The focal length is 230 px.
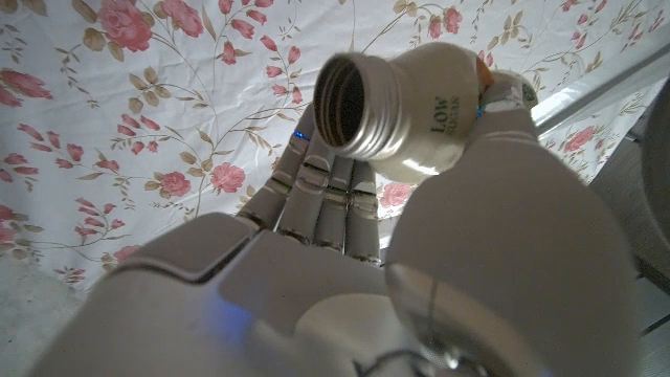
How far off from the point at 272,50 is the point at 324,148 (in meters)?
0.275

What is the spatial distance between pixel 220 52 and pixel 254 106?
0.249ft

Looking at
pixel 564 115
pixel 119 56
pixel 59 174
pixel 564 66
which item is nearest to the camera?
pixel 119 56

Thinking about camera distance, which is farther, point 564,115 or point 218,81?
point 564,115

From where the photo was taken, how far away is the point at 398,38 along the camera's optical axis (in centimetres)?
36.0

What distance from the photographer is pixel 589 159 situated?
0.726 metres

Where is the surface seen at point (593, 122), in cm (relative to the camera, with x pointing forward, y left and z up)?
(61.8, -69.7, 17.9)

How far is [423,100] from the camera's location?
0.104m

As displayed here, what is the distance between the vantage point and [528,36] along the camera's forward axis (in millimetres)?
420

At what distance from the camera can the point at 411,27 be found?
14.02 inches

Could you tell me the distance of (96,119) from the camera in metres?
0.315

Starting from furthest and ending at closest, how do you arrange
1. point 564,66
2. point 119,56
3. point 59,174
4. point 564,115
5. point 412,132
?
point 564,115, point 564,66, point 59,174, point 119,56, point 412,132

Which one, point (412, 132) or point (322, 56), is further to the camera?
point (322, 56)

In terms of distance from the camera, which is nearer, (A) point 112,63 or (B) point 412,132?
(B) point 412,132

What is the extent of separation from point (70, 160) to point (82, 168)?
15 millimetres

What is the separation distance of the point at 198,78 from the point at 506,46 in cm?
51.9

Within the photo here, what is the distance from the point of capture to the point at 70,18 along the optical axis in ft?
0.827

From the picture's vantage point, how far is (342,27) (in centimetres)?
33.0

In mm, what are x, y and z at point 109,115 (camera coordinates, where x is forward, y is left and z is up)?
(316, 302, 99)

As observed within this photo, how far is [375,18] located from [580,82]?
0.527 m

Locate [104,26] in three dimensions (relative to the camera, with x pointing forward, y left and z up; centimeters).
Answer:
(26.3, 25.7, 17.6)

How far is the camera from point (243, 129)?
1.233ft

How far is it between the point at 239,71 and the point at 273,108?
66mm
